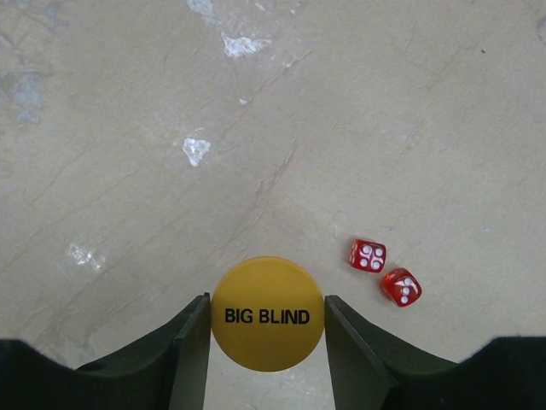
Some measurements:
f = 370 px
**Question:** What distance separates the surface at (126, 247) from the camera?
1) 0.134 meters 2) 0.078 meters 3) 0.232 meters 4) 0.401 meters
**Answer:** 3

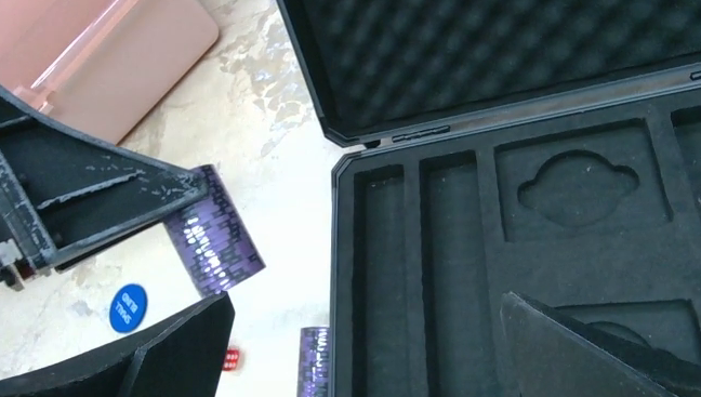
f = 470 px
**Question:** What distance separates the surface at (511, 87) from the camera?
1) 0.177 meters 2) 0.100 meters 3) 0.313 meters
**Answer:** 3

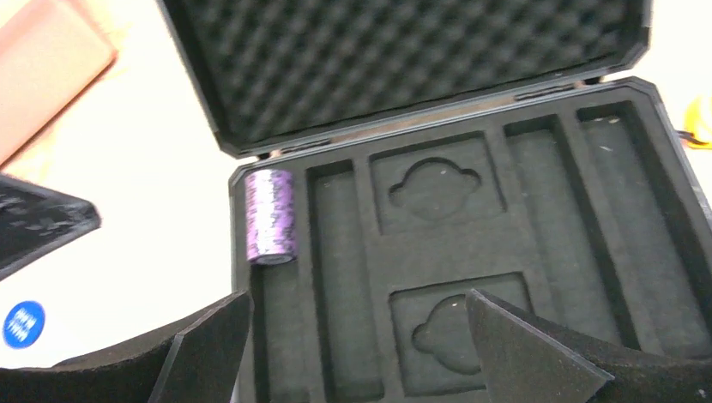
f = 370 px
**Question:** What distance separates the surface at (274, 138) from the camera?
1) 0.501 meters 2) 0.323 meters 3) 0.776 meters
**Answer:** 2

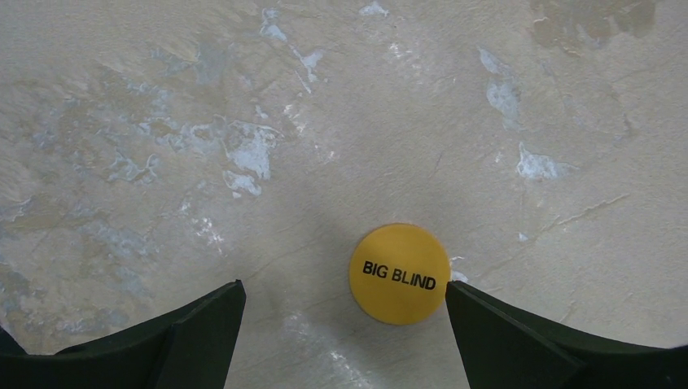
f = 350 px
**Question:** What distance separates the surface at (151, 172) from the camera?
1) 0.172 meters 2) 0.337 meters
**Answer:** 1

